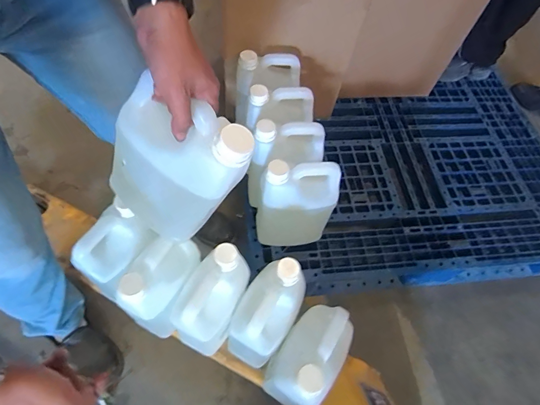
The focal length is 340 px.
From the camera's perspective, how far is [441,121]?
46.39 inches

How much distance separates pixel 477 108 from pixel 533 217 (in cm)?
42.7

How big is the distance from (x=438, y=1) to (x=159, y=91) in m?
1.152

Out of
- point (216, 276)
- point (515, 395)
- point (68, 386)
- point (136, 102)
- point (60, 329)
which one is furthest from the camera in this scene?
point (515, 395)

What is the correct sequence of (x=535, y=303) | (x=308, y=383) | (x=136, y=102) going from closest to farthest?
(x=136, y=102), (x=308, y=383), (x=535, y=303)

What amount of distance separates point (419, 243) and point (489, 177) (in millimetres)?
356

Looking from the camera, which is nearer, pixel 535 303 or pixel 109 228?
pixel 109 228

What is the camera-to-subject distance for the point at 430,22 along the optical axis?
3.867ft

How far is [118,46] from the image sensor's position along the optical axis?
0.515 m

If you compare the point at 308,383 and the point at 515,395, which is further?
the point at 515,395

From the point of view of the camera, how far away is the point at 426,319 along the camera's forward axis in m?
1.005

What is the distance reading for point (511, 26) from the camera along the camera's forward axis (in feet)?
3.319

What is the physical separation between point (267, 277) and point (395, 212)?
51.9 centimetres

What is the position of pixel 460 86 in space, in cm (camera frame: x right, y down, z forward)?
(69.2, -42.2, 122.9)

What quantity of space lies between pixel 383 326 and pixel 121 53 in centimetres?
93.5

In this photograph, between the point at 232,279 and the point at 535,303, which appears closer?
the point at 232,279

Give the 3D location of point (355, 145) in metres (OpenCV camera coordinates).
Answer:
(0.279, -0.188, 1.108)

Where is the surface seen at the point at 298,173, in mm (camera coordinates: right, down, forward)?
(60, -60, 713)

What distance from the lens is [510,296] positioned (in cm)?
100.3

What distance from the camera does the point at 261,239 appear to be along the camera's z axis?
2.969 ft

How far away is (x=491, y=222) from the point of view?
98.1 centimetres

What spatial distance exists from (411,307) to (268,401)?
508 millimetres

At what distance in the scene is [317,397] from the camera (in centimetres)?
54.8
